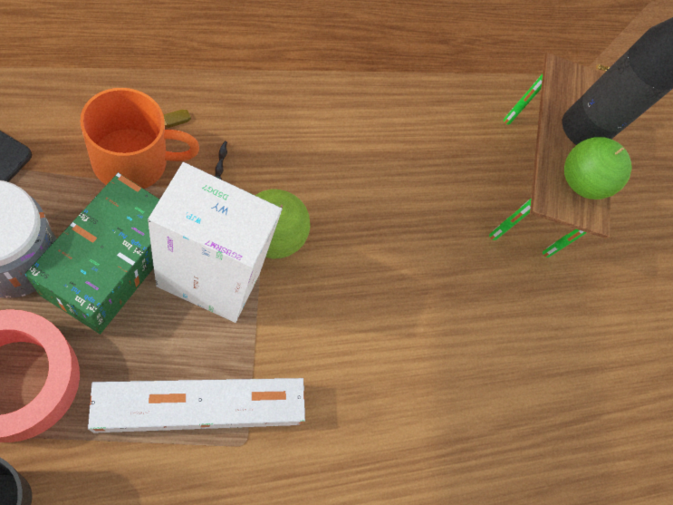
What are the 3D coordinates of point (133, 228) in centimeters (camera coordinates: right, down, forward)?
(-19.8, -2.3, 57.4)

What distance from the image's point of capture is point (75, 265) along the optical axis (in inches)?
21.58

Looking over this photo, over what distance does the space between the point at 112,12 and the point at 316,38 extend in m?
0.362

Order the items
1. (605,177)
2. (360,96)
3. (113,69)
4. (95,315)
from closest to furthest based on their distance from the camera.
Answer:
(95,315) < (605,177) < (113,69) < (360,96)

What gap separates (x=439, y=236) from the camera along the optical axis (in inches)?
28.97

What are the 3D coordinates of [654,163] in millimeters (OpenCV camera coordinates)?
(467, -130, 870)

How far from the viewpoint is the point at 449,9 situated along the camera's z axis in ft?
3.624

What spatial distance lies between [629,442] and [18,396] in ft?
2.181

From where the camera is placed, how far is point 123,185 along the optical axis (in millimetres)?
589

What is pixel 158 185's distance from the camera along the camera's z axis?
67.1 centimetres

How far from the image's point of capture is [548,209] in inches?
25.49

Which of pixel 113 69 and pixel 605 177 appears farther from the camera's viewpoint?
pixel 113 69

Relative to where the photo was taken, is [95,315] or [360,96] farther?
[360,96]

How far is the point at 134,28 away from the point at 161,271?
622 mm

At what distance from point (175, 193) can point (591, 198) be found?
17.29 inches

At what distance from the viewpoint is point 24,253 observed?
0.524 metres

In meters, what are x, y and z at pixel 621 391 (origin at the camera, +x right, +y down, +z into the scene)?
(0.345, 0.168, 0.715)

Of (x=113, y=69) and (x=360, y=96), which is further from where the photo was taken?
(x=360, y=96)

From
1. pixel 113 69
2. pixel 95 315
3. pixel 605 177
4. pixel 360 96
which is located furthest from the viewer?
pixel 360 96

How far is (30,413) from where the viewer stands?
1.675 ft

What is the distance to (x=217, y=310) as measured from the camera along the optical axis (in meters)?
0.617

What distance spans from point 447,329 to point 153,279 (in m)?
0.338

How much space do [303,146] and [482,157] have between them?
24.6 cm
